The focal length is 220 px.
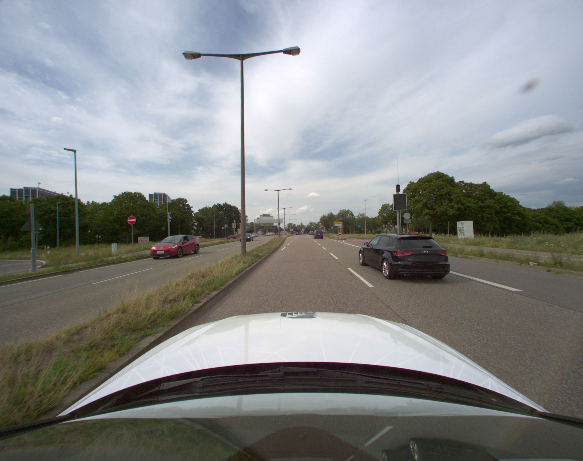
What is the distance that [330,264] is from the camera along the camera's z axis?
964 centimetres

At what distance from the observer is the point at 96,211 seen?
189 ft

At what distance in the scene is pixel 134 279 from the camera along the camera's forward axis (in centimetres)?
786

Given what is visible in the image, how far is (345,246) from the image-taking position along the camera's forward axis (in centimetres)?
2062

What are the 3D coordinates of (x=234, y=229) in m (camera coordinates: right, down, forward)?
(-19.46, 0.16, 69.51)

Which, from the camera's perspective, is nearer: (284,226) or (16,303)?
(16,303)

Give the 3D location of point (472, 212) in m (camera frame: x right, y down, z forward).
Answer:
(29.21, -2.73, 36.09)

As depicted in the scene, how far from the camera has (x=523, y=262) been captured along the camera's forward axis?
28.8ft

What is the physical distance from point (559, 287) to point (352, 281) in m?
5.19

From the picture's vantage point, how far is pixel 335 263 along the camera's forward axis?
9926mm

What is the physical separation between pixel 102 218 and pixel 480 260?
2519 inches

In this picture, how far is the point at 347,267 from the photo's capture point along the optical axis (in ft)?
28.9

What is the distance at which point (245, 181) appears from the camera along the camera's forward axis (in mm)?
10438

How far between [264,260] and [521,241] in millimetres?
17235

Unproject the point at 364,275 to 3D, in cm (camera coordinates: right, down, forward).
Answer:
(229, 152, 719)

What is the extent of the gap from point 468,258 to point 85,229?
69805 mm

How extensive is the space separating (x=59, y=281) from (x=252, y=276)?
24.9 ft

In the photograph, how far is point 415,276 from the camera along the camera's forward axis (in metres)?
5.65

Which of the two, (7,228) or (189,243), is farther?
(7,228)

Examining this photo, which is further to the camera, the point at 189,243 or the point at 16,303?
the point at 189,243

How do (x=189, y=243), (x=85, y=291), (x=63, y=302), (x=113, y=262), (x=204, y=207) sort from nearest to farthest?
(x=63, y=302) < (x=85, y=291) < (x=113, y=262) < (x=189, y=243) < (x=204, y=207)

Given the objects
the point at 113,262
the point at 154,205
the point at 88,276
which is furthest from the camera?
the point at 154,205

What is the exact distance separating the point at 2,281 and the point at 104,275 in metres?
3.07
